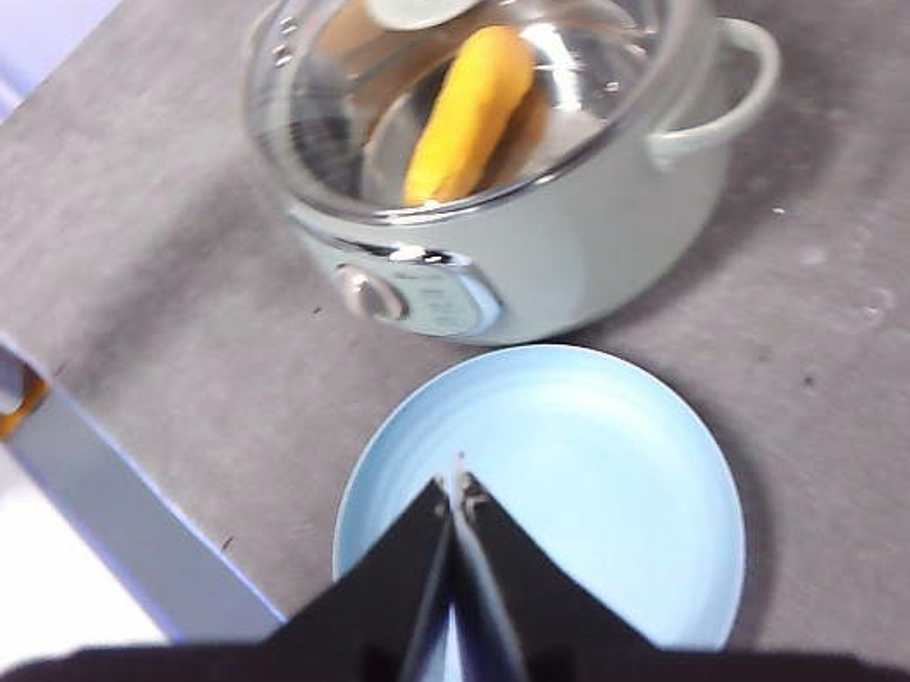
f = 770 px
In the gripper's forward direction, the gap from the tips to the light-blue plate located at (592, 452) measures 23.8 centimeters.
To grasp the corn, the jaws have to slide right.
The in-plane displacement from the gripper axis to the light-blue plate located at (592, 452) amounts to 7.1 centimeters to the right and 12.3 centimeters down.
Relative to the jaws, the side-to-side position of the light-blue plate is 7.1 centimeters to the right.
